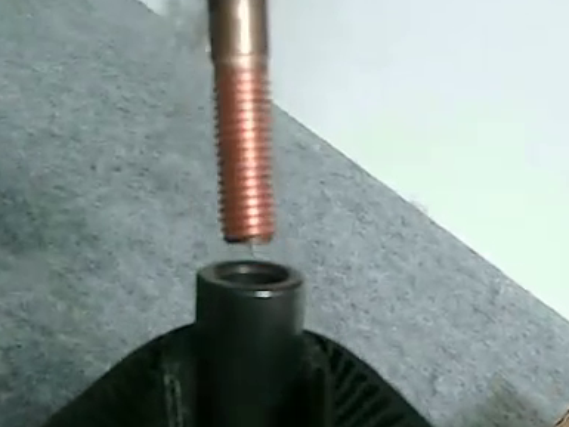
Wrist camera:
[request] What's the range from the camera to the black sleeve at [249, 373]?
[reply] 11.1 cm
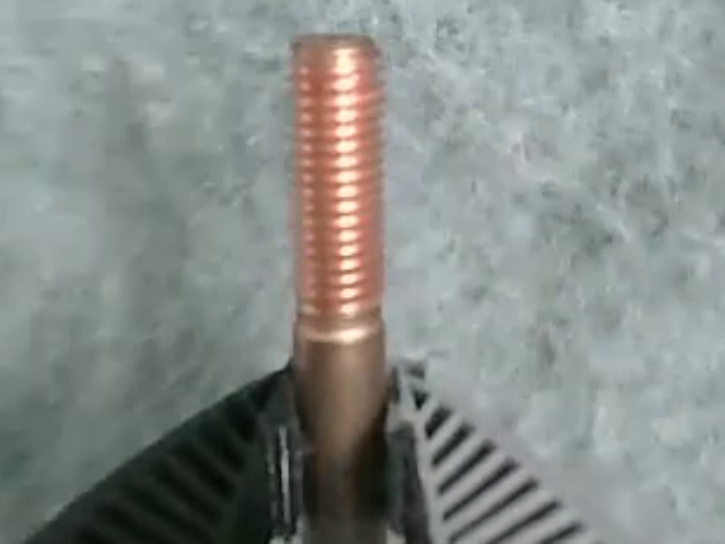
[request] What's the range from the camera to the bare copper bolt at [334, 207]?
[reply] 11.4 cm
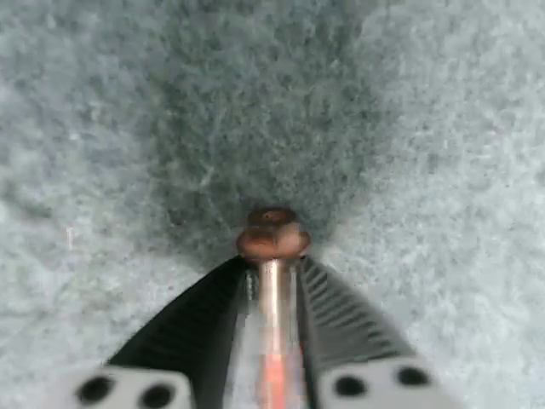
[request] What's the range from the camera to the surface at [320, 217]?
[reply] 11.7 cm
